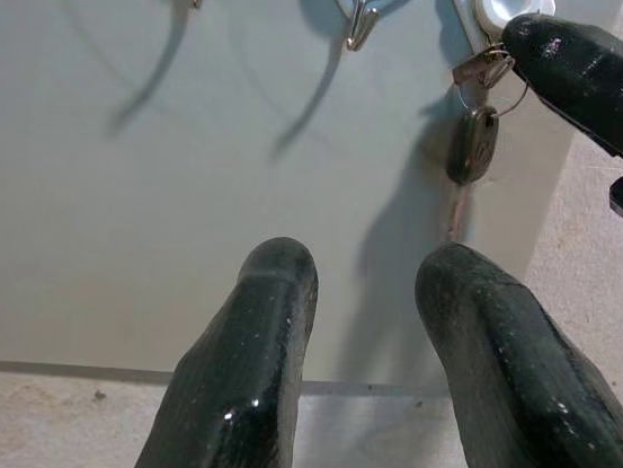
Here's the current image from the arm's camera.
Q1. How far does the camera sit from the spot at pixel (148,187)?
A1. About 18.3 cm

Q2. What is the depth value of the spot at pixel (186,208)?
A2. About 18.7 cm

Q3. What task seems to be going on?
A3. Handling a key at a hook board

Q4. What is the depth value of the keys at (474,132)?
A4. About 19.3 cm

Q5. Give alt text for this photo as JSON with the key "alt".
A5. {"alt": "Black gripper fingers near a key hanging by a ring from a pale board with metal hooks"}

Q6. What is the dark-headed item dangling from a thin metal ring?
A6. A key

